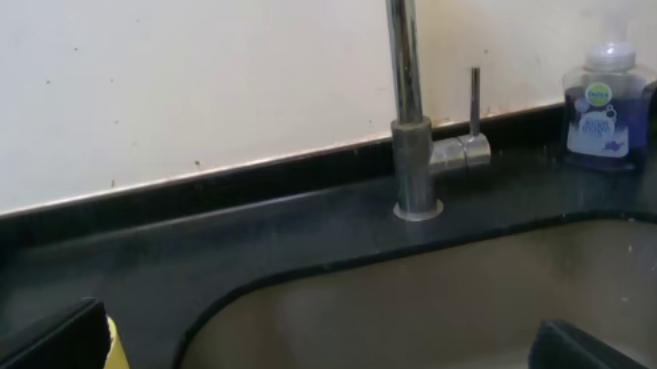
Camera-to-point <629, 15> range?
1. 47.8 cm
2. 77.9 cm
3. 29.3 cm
1

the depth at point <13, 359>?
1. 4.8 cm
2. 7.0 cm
2

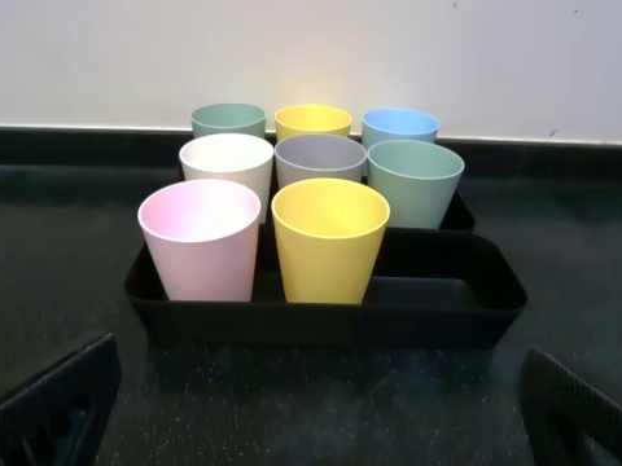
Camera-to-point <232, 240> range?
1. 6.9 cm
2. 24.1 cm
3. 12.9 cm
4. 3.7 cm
2

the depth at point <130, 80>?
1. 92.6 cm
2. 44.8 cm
2

